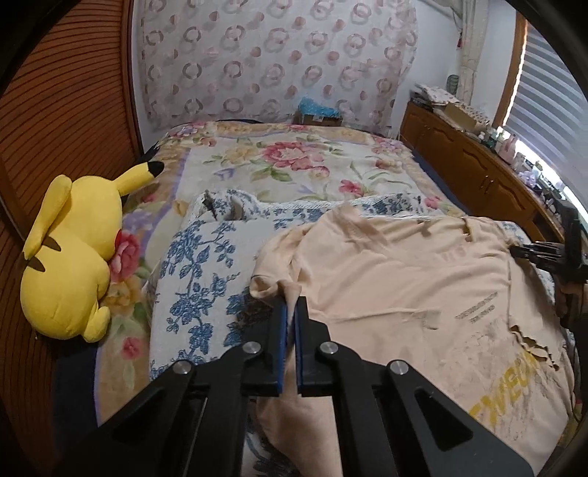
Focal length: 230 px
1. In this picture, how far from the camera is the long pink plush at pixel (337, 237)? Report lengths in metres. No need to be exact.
Not in view
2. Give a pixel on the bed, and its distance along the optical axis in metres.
(294, 165), 0.85 m
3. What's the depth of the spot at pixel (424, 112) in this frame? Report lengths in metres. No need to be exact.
1.50 m
